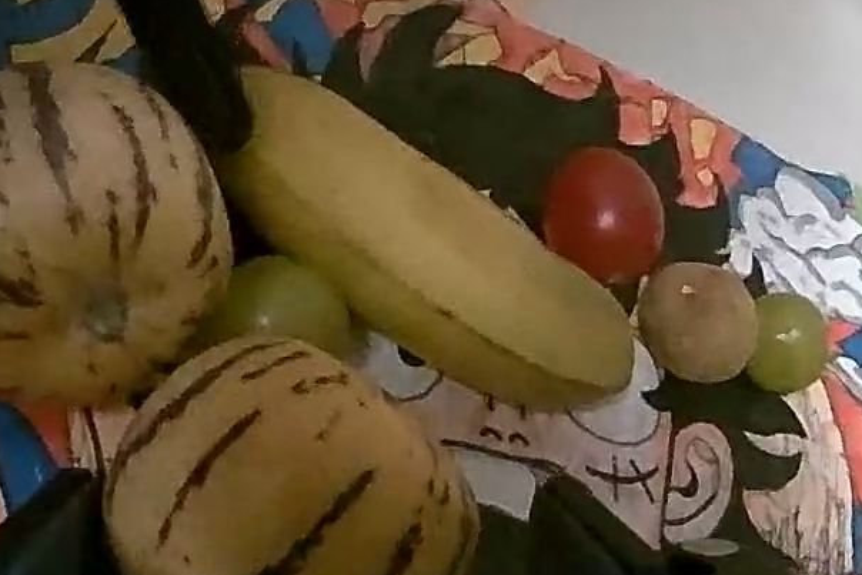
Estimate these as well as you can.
1. Down or up in the picture: which way must the red fruit at (604,210) go to end up at the brown round fruit at (700,320)?
Down.
2. Is the banana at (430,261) less broad than 0.69 in?
No.
3. Taking the red fruit at (604,210) as reference, does the banana lie to the right or left of it in the picture?
Left.
4. From the camera's view, to reach the brown round fruit at (700,320), which way must the banana travel horizontally?
Right.
